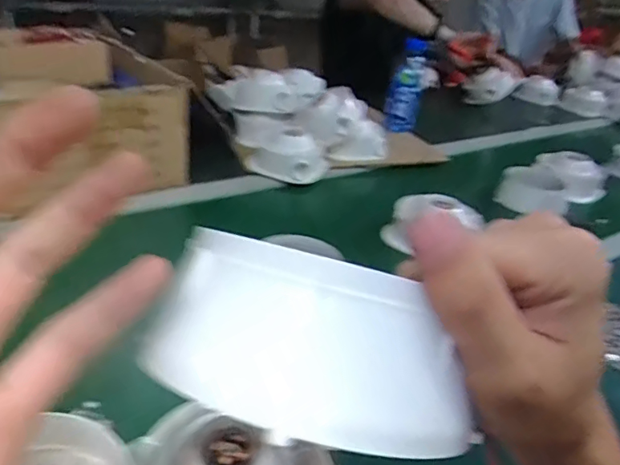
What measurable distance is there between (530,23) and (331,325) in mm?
2182

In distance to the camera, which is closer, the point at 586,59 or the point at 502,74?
the point at 502,74

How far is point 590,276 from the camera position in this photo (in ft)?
0.542

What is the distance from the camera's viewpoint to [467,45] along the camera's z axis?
136.3 cm

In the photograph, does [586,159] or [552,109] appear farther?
[552,109]

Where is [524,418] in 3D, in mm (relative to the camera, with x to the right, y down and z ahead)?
(69, 60, 165)

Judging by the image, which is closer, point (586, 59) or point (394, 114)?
point (394, 114)

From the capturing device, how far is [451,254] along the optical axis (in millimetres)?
150

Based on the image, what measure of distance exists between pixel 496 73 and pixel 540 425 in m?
1.365

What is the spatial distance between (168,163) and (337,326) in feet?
2.352

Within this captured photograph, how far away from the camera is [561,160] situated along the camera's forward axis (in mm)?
1011

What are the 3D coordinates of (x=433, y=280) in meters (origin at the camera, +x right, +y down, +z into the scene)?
(0.037, 0.014, 0.154)

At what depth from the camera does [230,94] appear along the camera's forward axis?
3.479 feet

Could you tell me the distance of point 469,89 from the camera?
1441 millimetres

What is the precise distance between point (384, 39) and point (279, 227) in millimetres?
683

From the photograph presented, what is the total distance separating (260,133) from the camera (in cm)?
100.1

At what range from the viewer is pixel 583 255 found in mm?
163

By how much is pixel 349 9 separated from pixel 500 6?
0.905m

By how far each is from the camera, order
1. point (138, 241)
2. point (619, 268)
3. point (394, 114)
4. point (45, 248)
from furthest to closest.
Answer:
point (394, 114) > point (619, 268) > point (138, 241) > point (45, 248)

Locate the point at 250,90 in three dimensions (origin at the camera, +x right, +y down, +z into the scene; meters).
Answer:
(-0.120, -0.285, 1.034)

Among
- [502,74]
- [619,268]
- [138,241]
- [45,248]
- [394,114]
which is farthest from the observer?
[502,74]

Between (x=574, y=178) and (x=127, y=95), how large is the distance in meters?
0.845

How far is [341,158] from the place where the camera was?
103.5 centimetres
